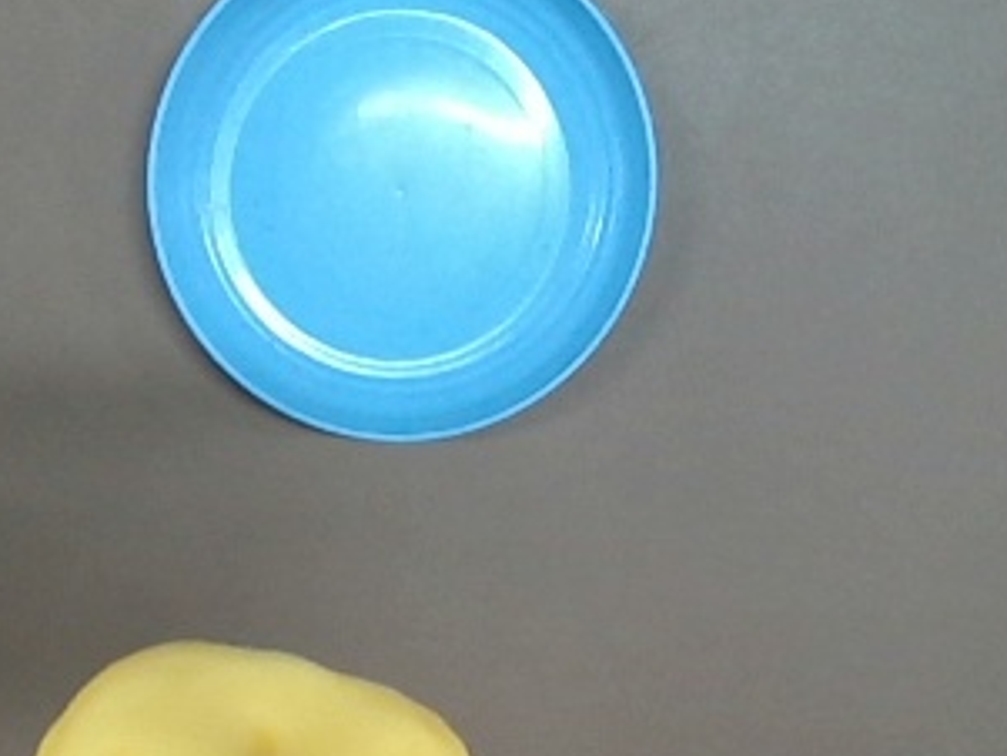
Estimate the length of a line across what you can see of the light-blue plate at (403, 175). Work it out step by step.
Real span ≈ 19.6 cm
Opposite edges: (148, 180), (654, 180)
Apparent span = 654 - 148 = 506 px
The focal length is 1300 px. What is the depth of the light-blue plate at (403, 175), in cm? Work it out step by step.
Depth = focal length * real span / apparent span = 1300 * 19.6 / 506 = 50.4 cm
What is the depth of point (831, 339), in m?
0.531
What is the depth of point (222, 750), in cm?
13.9
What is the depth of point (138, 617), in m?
0.564
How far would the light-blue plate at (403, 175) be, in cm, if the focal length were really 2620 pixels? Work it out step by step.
Depth = focal length * real span / apparent span = 2620 * 19.6 / 506 = 101.5 cm
